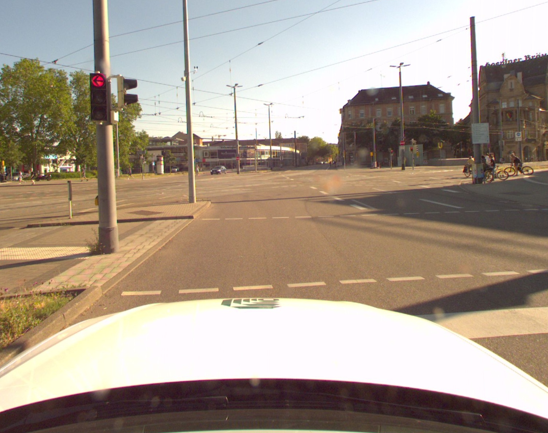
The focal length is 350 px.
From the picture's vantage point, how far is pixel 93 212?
12278 mm

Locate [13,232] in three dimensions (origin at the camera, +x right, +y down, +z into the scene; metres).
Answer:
(-6.87, 0.43, 8.90)

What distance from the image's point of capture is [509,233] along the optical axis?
826 cm

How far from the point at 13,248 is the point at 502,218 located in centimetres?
1214

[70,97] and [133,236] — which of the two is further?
[70,97]

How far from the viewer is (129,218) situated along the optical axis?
9976 mm

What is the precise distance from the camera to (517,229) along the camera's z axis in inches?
339

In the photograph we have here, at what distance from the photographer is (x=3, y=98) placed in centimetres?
5546

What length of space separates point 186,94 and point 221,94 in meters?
5.97

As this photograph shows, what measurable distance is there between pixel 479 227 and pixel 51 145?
67.2 meters

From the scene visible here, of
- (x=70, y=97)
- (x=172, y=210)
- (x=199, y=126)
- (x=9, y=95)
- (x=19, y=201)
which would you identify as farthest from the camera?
(x=70, y=97)

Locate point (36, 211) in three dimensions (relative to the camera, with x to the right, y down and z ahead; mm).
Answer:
(-9366, -195, 13294)

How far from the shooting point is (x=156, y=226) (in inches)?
355

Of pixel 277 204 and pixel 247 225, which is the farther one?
pixel 277 204

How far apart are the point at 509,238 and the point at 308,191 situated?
12.4 meters

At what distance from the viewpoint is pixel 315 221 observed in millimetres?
10028

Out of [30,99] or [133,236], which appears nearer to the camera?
[133,236]

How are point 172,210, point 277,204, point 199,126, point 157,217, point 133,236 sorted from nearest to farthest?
point 133,236, point 157,217, point 172,210, point 277,204, point 199,126

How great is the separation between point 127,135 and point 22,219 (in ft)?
207

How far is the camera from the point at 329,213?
38.1ft

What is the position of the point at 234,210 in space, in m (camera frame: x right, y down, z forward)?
(-1.42, -0.24, 12.21)

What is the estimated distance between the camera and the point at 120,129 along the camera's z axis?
64.1 metres

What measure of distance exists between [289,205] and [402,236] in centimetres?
630
